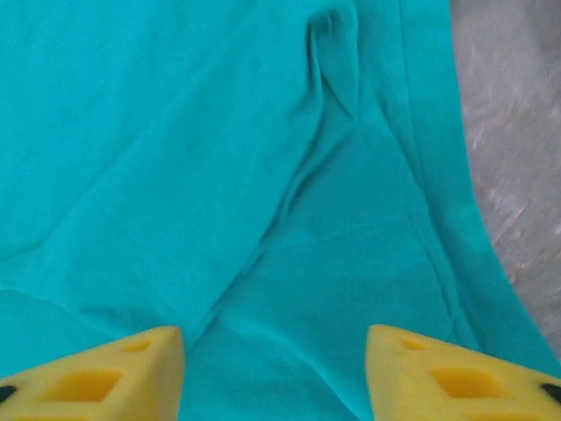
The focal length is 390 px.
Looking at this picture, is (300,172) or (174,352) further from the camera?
(300,172)

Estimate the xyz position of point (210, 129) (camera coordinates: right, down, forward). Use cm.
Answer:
(-2.8, -3.2, 15.3)

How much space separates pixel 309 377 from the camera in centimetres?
15.6

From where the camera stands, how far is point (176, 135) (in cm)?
15.8

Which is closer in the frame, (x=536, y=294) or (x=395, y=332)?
(x=395, y=332)

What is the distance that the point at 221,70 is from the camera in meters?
0.148

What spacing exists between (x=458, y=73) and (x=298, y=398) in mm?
135

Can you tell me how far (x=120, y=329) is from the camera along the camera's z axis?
0.178 metres

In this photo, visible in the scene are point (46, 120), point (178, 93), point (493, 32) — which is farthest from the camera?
point (46, 120)

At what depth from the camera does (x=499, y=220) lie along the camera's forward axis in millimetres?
130

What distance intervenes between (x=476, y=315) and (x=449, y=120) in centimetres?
6.7

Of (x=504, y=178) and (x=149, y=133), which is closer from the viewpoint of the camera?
(x=504, y=178)

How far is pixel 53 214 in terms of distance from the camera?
0.184 m

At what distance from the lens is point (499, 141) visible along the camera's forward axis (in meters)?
0.126

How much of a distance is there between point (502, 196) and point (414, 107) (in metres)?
0.041

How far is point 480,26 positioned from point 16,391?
0.152m

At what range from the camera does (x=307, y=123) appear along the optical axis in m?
0.141

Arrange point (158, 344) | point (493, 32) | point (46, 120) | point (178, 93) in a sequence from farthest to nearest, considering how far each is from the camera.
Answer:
point (46, 120) > point (178, 93) > point (493, 32) > point (158, 344)

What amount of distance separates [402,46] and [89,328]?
18.3 centimetres

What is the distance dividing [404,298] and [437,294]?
11mm

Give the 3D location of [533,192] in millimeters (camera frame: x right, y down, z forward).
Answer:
(82, -6, 126)

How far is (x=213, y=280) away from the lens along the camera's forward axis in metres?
0.163

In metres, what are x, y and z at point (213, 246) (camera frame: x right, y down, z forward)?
(-0.028, 0.015, 0.161)
